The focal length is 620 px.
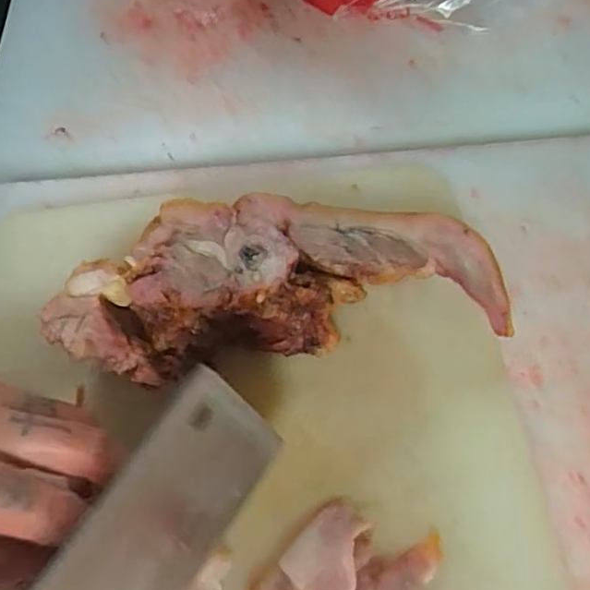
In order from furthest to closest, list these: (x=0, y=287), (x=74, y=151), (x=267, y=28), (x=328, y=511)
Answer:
(x=267, y=28) → (x=74, y=151) → (x=0, y=287) → (x=328, y=511)

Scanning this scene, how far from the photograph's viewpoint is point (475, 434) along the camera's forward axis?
1.098ft

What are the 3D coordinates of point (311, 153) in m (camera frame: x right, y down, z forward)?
(0.013, -0.108, 0.474)

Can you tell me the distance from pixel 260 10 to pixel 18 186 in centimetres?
26.1

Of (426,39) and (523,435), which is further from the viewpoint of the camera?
(426,39)

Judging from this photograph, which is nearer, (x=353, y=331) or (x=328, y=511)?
(x=328, y=511)

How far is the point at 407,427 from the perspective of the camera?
0.340m

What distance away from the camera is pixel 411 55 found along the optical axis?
0.496 m

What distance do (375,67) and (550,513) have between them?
0.346m

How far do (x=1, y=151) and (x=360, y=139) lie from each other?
10.87 inches

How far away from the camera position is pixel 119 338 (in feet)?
1.041

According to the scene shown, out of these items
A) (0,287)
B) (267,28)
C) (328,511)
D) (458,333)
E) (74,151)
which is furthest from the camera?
(267,28)

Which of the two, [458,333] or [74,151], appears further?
[74,151]

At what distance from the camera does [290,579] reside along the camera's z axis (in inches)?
11.59

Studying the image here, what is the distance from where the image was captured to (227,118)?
0.495 metres

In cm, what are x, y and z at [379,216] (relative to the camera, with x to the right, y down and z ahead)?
(4.7, -4.4, 34.7)

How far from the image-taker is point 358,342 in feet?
1.197

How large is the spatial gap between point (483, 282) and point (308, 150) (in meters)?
0.187

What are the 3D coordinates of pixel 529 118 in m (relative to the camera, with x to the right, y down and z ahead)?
(0.177, -0.133, 0.471)

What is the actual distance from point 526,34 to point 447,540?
39.2cm

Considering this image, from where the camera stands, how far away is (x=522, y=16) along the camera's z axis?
482 millimetres

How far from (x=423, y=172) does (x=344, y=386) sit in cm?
17.8

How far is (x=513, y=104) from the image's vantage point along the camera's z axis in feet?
1.560
